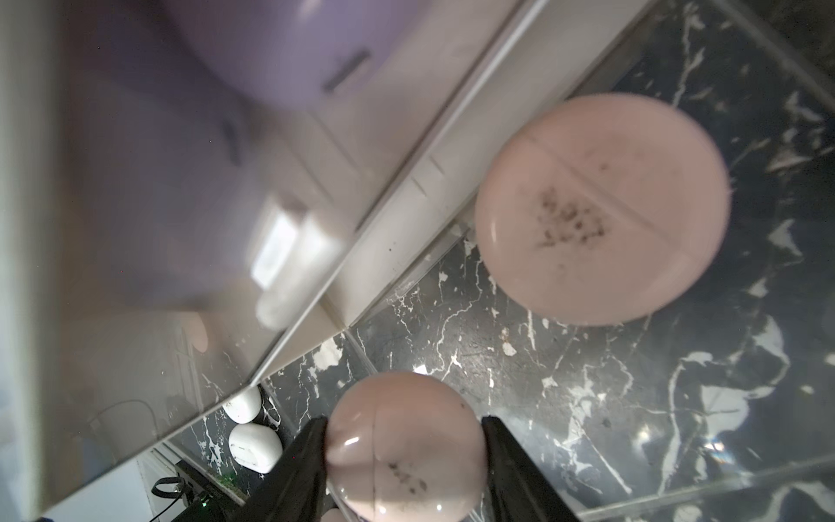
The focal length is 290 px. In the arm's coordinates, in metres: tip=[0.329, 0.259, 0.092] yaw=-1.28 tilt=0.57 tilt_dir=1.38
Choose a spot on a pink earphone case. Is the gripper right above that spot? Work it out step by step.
Pink earphone case: pixel (402, 448)
Spot straight below the gripper: (406, 430)
Gap right in the image ≈ 0.008 m
Gap up in the image ≈ 0.010 m (as if seen from straight overhead; perspective puts the point's pixel below the landing spot)
Image right, in the arm's axes = (cos(yaw), sin(yaw)) = (cos(-1.28), sin(-1.28)) = (0.287, -0.958)
Image up, in the arm's axes = (-sin(yaw), cos(yaw)) = (0.958, 0.287)
Move = gap right · image right + gap up · image up = 0.008 · (0.287, -0.958) + 0.010 · (0.958, 0.287) = (0.012, -0.005) m
Target = tip + move = (0.329, 0.259) + (0.012, -0.005) = (0.341, 0.254) m
Length of the move = √(0.012² + (-0.005)²) = 0.013 m
Lined up (within 0.02 m)? 0.013 < 0.02, so yes
